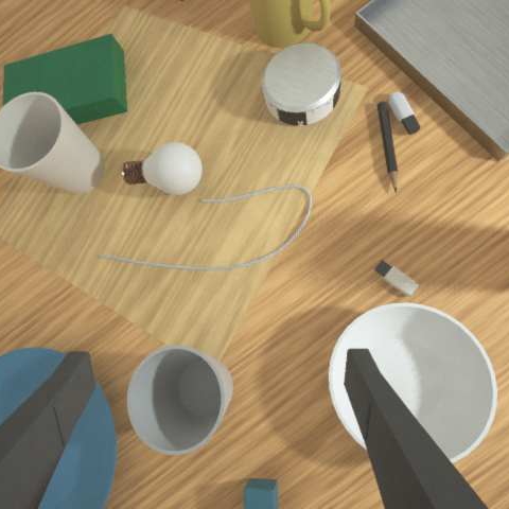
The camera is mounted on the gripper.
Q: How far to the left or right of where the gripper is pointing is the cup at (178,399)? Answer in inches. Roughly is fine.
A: 2 in to the left
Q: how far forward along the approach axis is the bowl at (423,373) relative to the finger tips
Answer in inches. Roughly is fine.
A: 7 in
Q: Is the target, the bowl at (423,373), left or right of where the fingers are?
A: right
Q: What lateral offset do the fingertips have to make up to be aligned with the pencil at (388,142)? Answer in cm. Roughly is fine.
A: 16 cm to the right
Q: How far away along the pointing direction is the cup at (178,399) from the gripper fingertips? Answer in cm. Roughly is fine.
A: 19 cm
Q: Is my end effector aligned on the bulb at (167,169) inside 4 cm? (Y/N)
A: N
